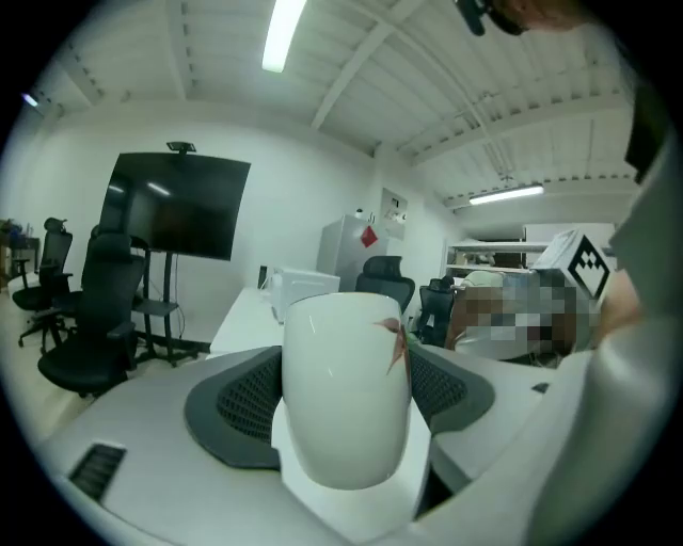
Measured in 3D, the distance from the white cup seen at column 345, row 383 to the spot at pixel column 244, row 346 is 0.6 metres.
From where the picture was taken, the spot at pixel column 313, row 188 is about 1.7 metres away.
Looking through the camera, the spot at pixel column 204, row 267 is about 1.2 metres away.
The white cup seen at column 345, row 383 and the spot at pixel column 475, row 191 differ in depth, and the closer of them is the white cup seen at column 345, row 383.
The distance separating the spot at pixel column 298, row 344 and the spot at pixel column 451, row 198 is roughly 3.9 metres.
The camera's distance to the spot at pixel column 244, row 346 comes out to 0.5 metres.
